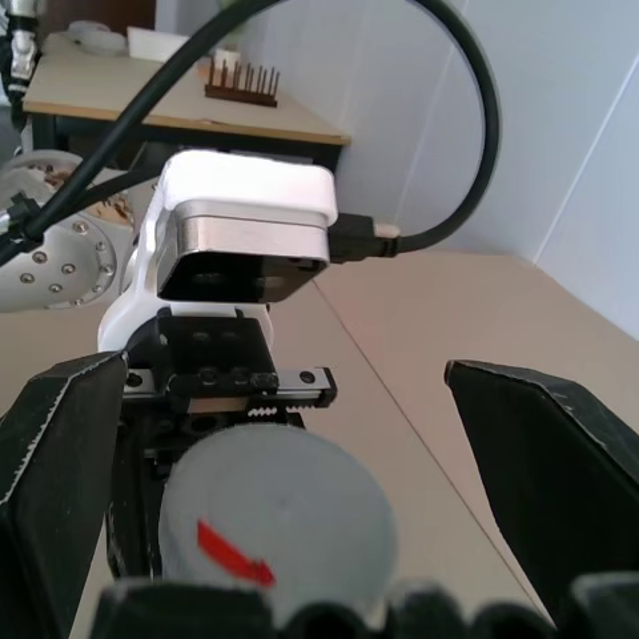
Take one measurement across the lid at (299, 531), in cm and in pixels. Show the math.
Actual size ~ 4.9 cm
Edges: (169, 477), (392, 570)
Apparent size = sqrt((392 - 169)**2 + (570 - 477)**2) = 242 px
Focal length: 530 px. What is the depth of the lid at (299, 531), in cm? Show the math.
Distance = focal length * actual size / apparent size = 530 * 4.9 / 242 = 10.7 cm
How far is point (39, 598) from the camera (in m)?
0.062
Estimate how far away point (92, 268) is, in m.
0.226
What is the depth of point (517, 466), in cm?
8.1
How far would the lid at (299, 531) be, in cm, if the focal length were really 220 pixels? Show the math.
Distance = focal length * actual size / apparent size = 220 * 4.9 / 242 = 4.5 cm
